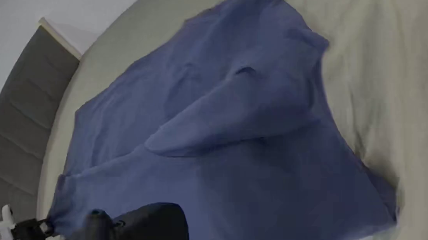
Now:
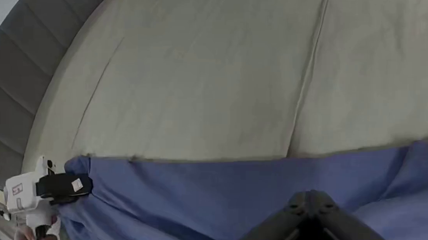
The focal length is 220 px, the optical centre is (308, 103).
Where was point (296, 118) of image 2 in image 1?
hidden
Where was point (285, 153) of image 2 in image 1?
out of view
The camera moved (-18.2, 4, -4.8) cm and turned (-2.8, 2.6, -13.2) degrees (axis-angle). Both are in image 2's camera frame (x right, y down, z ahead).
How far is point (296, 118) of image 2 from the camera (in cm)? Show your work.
Same point in image 1: hidden, so can't triangulate
Estimated depth ~ 24.4 cm
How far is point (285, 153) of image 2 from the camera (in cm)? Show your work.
Same point in image 1: out of view, so can't triangulate
Estimated depth ~ 22.5 cm
